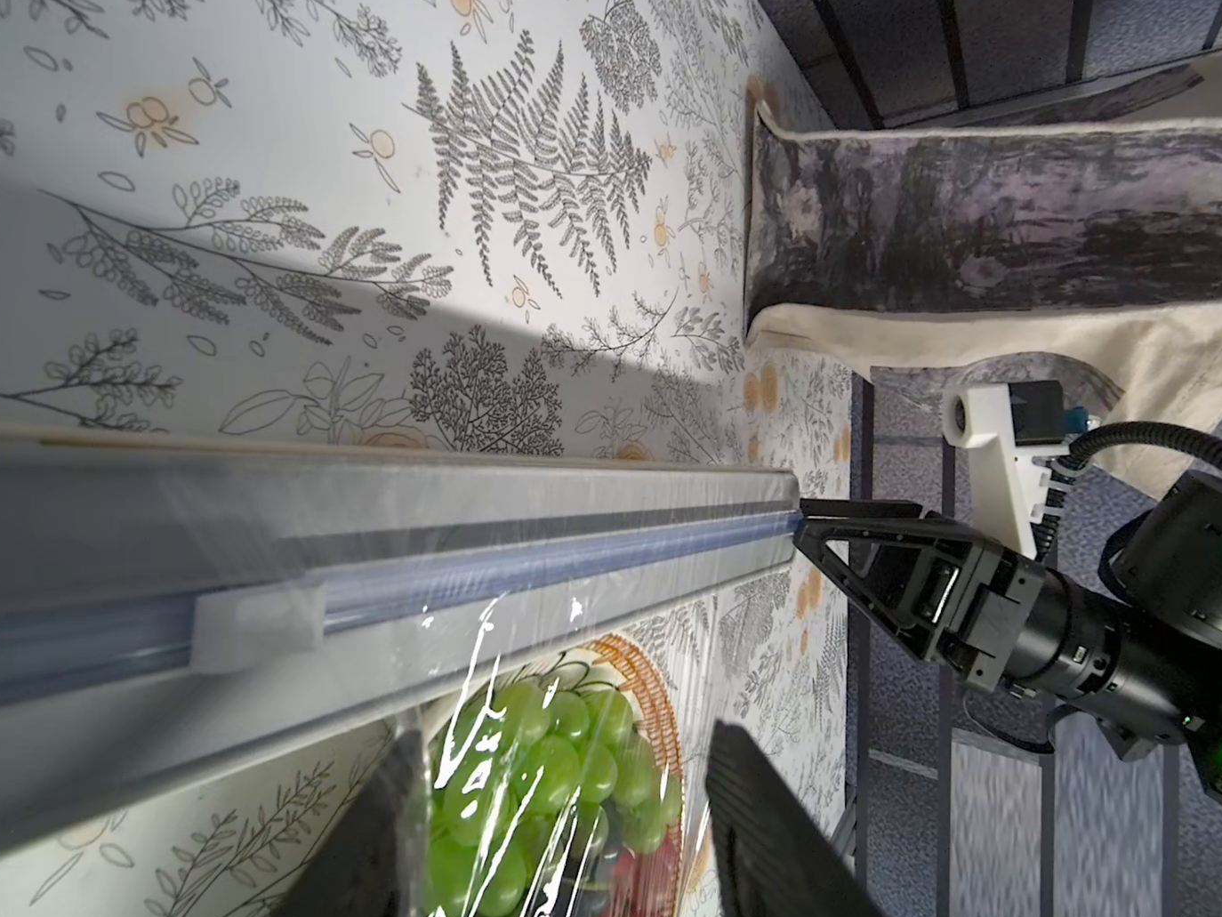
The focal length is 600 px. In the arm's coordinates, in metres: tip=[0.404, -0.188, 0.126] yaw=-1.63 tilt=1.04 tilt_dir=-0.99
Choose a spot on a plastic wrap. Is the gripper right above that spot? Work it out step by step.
Plastic wrap: at (78, 692)
Where the gripper would land: (390, 691)
Offset right in the picture: about -0.051 m
Offset up in the picture: about 0.014 m
Picture right, in the arm's axes = (cos(yaw), sin(yaw)) = (cos(-1.63), sin(-1.63)) = (-0.059, -0.998)
Picture up, in the arm's axes = (-sin(yaw), cos(yaw)) = (0.998, -0.059)
Move = offset right * picture right + offset up * picture up = -0.051 * (-0.059, -0.998) + 0.014 * (0.998, -0.059) = (0.017, 0.050) m
New position = tip + move = (0.404, -0.188) + (0.017, 0.050) = (0.421, -0.138) m
Length of the move = sqrt(0.017^2 + 0.050^2) = 0.053 m
Lined up (within 0.02 m)? 0.053 >= 0.02, so no
